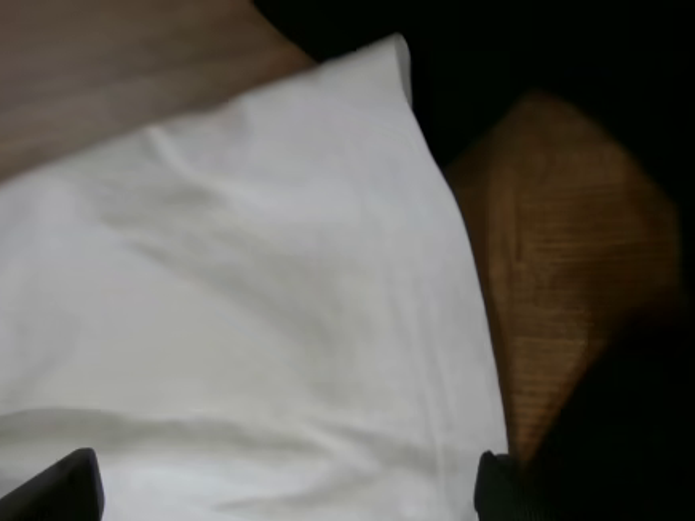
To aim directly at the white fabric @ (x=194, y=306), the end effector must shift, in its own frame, down.
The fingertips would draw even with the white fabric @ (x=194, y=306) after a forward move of 11.6 cm.
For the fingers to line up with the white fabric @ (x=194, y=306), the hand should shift 4.4 cm to the left.
